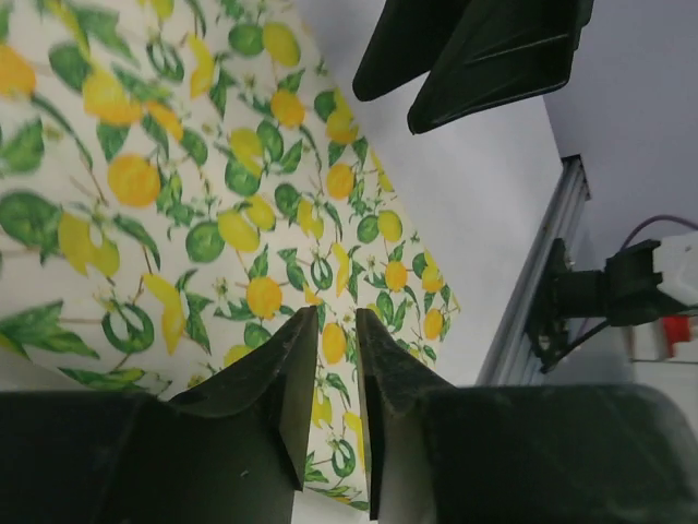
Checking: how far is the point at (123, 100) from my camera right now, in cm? about 16.5 cm
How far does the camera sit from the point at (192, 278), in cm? about 18.0 cm
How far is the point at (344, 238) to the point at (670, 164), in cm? about 70.1 cm
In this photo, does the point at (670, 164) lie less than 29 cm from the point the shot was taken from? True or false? false
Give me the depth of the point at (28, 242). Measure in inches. about 5.4 in
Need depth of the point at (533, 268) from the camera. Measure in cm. about 52.6 cm
